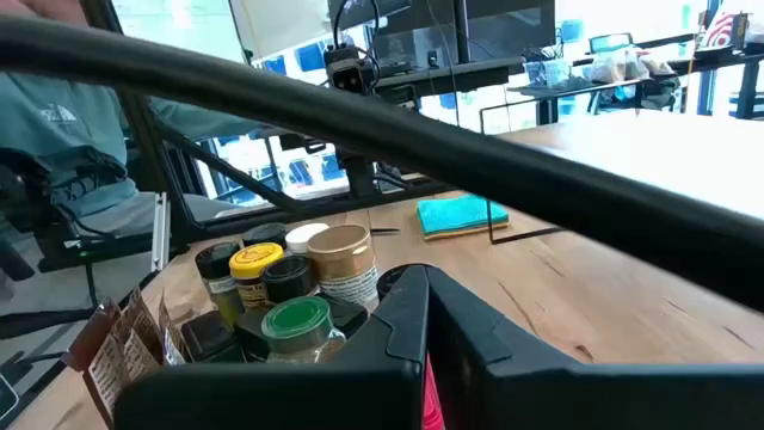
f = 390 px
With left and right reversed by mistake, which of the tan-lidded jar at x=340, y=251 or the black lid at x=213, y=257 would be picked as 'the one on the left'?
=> the tan-lidded jar
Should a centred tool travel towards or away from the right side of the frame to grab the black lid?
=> away from
